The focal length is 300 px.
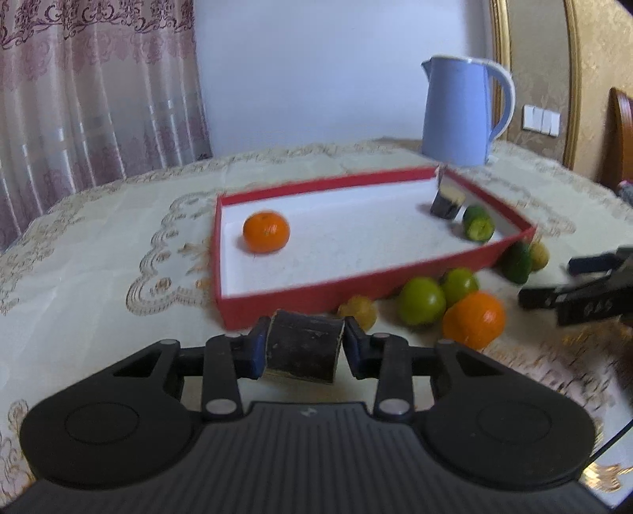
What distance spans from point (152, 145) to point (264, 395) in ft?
3.77

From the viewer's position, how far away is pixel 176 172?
1.860ft

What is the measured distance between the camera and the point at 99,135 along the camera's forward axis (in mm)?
727

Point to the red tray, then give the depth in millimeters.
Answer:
[301,299], 195 millimeters

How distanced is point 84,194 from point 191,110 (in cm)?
80.9

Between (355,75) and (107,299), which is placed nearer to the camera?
(107,299)

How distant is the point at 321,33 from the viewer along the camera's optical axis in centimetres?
92.2

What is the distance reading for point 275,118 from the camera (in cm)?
116.0

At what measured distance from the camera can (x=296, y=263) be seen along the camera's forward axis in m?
0.27

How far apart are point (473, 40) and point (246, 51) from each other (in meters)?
0.92

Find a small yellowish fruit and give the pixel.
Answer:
(359, 310)

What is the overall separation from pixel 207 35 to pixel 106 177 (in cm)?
75.5

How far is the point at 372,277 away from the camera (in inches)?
7.79

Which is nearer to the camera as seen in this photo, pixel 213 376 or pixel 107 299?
pixel 213 376

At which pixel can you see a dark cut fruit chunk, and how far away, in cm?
(303, 350), 12.3 cm

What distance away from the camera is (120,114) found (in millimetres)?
759

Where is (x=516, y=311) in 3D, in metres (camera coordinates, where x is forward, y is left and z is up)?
(0.193, -0.168, -0.049)

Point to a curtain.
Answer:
(79, 79)

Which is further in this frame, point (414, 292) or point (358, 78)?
point (358, 78)

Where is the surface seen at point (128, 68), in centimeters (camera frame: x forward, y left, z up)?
(72.8, 62.4, 62.8)

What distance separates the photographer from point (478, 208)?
0.924ft
